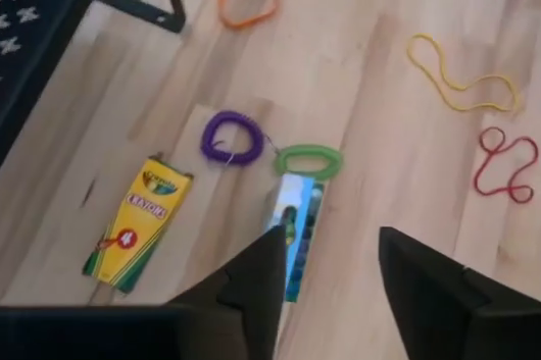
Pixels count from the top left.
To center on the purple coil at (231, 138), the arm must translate left.
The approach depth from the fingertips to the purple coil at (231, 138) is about 7.5 in.
